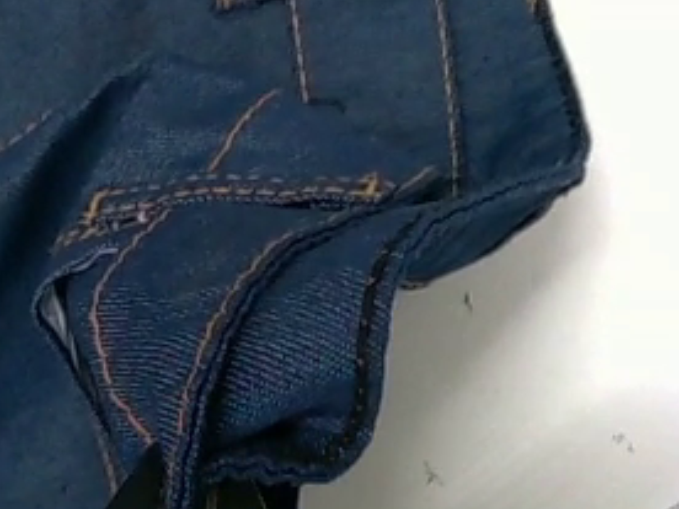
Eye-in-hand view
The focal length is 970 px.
| depth at pixel (542, 114) | 0.27 m |
| sensor-to-pixel (574, 158) distance | 0.26 m |
| sensor-to-pixel (613, 328) distance | 0.28 m |
| range to pixel (291, 374) | 0.14 m |
| Euclidean distance pixel (574, 158) to pixel (613, 328) | 0.05 m |
| spatial distance pixel (414, 156) to pixel (77, 60) | 0.09 m |
| 3D dist pixel (589, 3) to pixel (542, 114) | 0.03 m |
| depth reading for pixel (414, 156) | 0.26 m |
